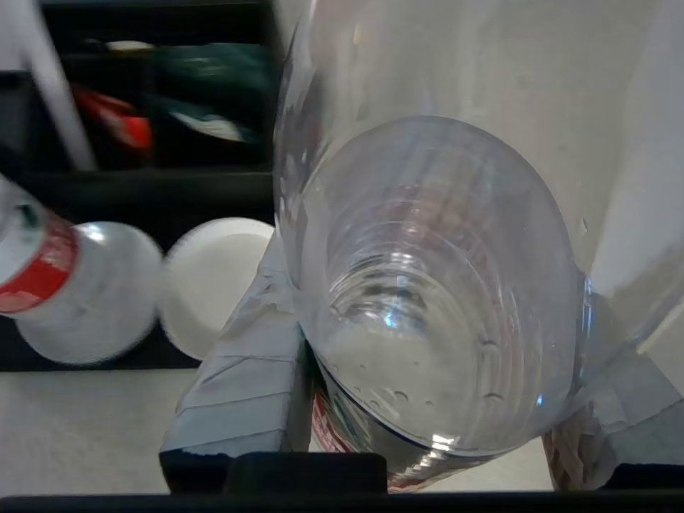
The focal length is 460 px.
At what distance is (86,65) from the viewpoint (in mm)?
311

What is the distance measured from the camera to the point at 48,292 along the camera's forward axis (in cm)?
26.8

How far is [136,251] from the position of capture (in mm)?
335

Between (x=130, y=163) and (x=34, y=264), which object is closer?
(x=34, y=264)

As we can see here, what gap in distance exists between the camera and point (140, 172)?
29.9cm

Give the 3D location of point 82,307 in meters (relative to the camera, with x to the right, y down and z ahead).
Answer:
(-0.163, 0.032, 0.300)

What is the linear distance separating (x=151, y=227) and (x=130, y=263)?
3.3 centimetres

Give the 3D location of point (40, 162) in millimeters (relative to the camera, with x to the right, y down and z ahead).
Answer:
(-195, -61, 311)

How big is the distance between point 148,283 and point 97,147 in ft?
0.340

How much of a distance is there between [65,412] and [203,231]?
0.485 ft

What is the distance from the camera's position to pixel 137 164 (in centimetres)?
33.3

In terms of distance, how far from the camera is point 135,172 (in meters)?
0.298

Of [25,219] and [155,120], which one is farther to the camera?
[155,120]

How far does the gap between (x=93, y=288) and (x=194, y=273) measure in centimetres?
6.2

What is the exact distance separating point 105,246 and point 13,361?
96 millimetres

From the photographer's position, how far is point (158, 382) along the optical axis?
0.316m

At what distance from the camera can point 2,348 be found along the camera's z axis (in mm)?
325

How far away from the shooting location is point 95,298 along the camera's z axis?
0.308 m

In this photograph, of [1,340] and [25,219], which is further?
[1,340]

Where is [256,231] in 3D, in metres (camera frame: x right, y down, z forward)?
(-0.063, -0.019, 0.348)

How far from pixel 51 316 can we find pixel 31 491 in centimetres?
11.2
